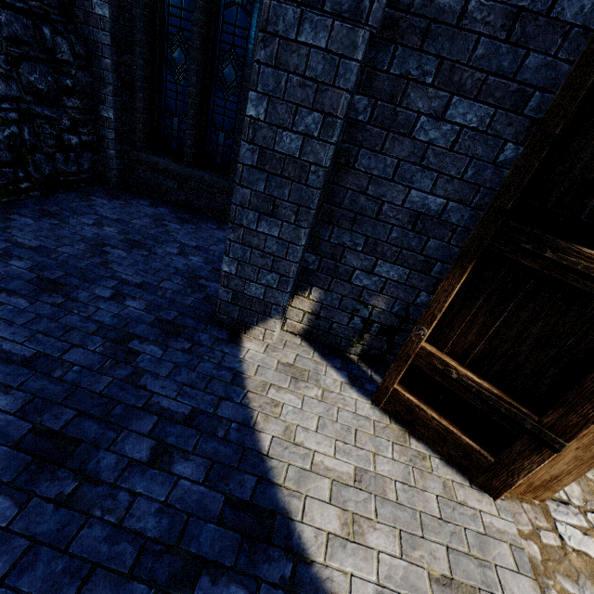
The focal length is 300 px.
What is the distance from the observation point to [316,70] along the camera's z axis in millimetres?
2250

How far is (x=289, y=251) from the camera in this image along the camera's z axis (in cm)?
300

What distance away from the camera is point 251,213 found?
288 cm

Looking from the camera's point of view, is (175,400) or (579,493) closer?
(175,400)

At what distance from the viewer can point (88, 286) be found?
359 centimetres

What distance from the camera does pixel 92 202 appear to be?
5.53m

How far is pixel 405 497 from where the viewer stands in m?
2.48

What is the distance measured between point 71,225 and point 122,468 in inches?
164

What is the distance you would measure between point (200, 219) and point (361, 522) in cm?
581

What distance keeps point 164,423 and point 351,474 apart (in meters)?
1.62

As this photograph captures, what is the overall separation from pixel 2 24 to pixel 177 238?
3.58 m

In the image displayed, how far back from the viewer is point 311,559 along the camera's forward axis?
6.44 feet

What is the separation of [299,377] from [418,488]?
1466 mm

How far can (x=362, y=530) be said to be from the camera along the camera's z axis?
219cm

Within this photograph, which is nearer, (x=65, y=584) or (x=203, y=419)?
(x=65, y=584)

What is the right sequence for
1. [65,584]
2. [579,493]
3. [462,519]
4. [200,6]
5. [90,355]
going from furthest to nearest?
[200,6] → [579,493] → [90,355] → [462,519] → [65,584]

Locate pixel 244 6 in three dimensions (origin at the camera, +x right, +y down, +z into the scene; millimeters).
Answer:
(-881, -4875, 4992)

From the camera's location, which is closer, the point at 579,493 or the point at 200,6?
the point at 579,493

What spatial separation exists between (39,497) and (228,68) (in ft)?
21.5

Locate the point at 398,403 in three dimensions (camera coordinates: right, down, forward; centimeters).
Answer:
(103, 108, 302)

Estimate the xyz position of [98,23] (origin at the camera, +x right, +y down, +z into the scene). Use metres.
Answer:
(-3.31, -4.56, 4.96)

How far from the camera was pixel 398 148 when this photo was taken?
2646 millimetres

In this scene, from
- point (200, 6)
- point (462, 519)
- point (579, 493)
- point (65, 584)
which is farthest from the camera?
point (200, 6)
